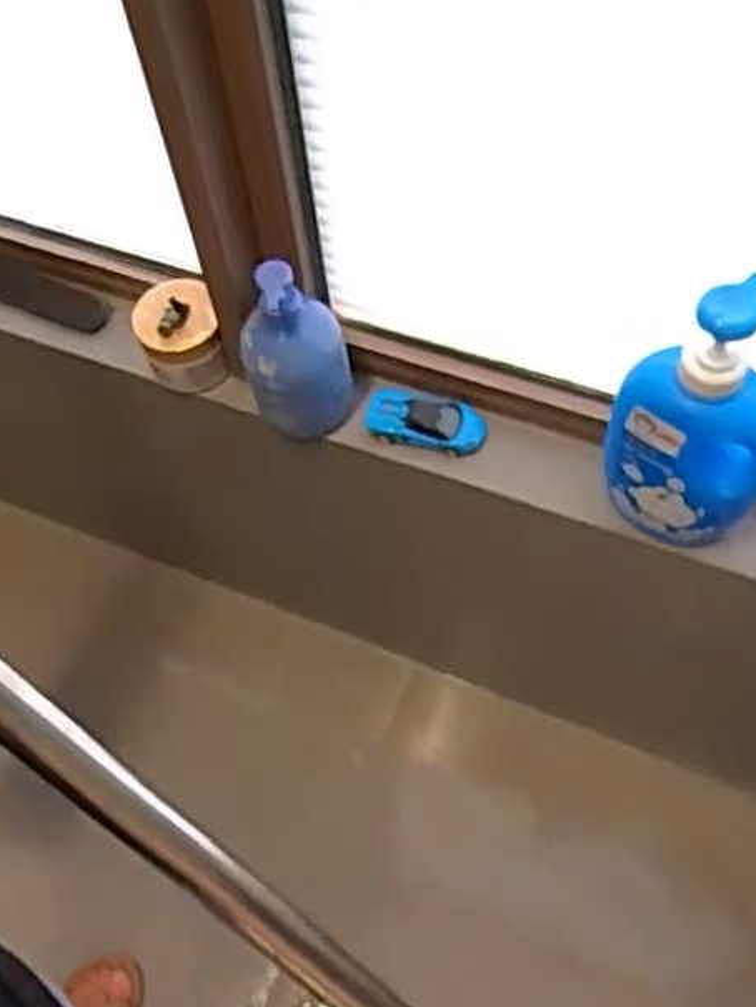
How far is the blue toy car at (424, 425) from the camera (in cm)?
98.3
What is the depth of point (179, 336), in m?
0.988
